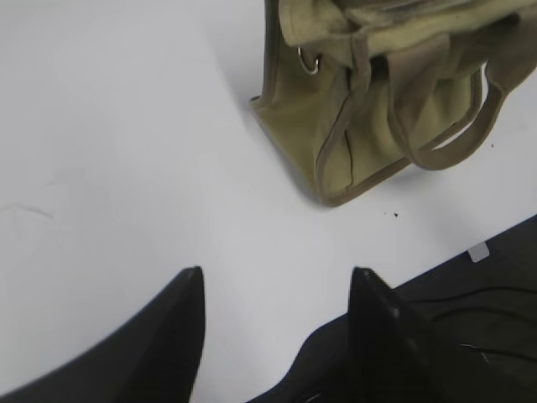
The bag near (373, 80) has a depth from the camera of twenty-six centimetres.
The lateral and vertical move bringing the gripper in line with the bag near (373, 80) is six centimetres to the right and five centimetres up.
